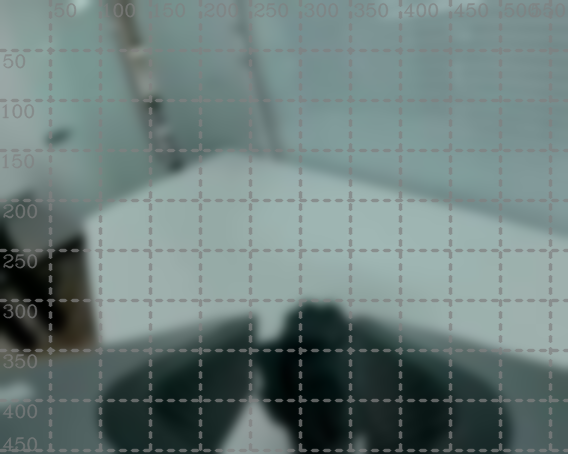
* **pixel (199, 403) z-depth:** 3.3 inches
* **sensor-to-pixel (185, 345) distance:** 3.3 inches
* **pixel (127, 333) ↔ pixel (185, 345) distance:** 15.8 inches
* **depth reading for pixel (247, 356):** 4.3 inches
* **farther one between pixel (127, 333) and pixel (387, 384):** pixel (127, 333)
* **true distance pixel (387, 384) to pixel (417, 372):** 0.9 inches
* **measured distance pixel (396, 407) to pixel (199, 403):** 2.7 inches
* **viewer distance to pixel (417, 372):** 2.9 inches
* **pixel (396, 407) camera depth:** 3.3 inches
